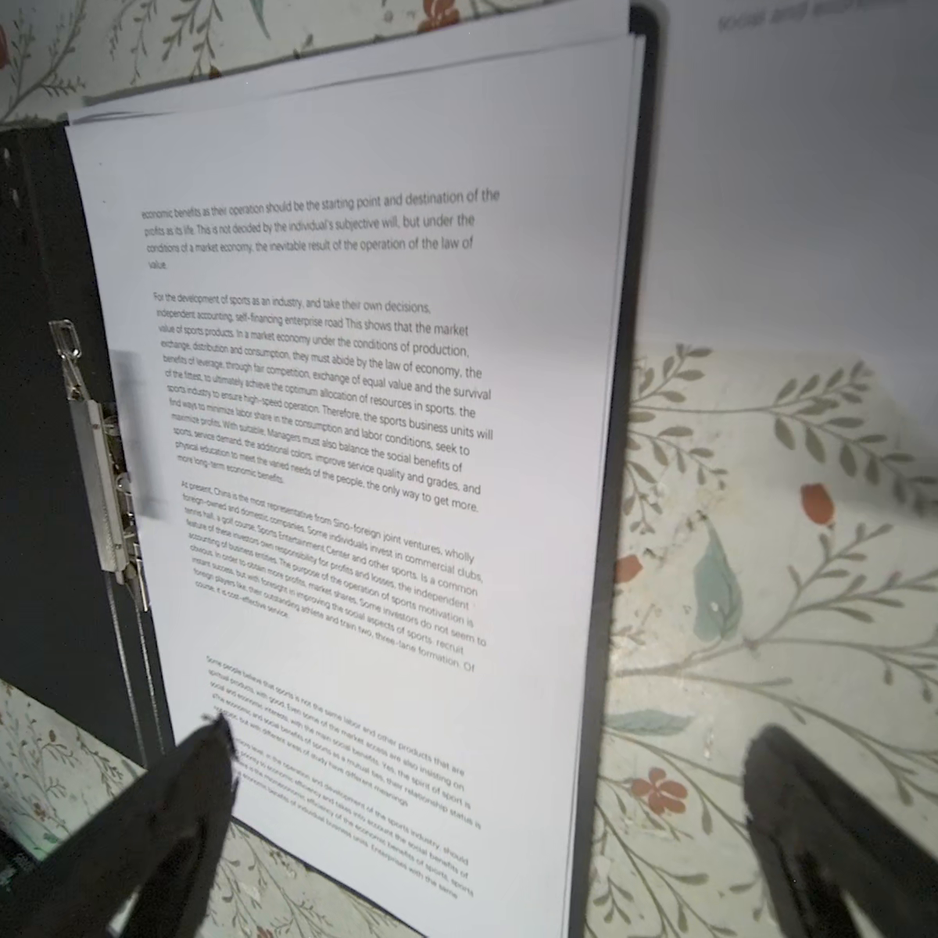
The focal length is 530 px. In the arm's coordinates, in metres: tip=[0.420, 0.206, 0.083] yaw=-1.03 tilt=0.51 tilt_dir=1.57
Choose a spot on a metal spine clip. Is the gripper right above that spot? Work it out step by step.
Metal spine clip: pixel (102, 479)
Where the gripper would land: (589, 594)
Gap right in the picture ≈ -0.209 m
Gap up in the picture ≈ 0.013 m
Picture right, in the arm's axes = (cos(yaw), sin(yaw)) = (cos(-1.03), sin(-1.03)) = (0.515, -0.857)
Picture up, in the arm's axes = (-sin(yaw), cos(yaw)) = (0.857, 0.515)
Move = gap right * picture right + gap up * picture up = -0.209 * (0.515, -0.857) + 0.013 * (0.857, 0.515) = (-0.096, 0.186) m
New position = tip + move = (0.420, 0.206) + (-0.096, 0.186) = (0.324, 0.392) m
Distance to move = sqrt((-0.096)^2 + 0.186^2) = 0.209 m
Lined up (within 0.02 m)? 0.209 >= 0.02, so no
